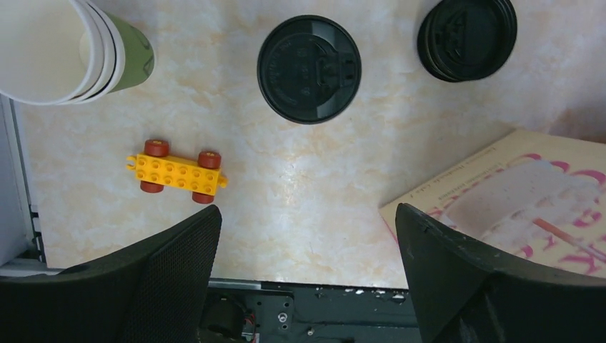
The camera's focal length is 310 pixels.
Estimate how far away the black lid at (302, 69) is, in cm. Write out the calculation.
True size ≈ 8.5 cm
Opposite edges: (257, 69), (360, 69)
Size in pixels = 360 - 257 = 103 px
Depth = focal length * true size / size in pixels = 310 * 8.5 / 103 = 25.6 cm
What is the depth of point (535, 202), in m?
0.263
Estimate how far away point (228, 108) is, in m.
0.375
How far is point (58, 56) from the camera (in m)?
0.220
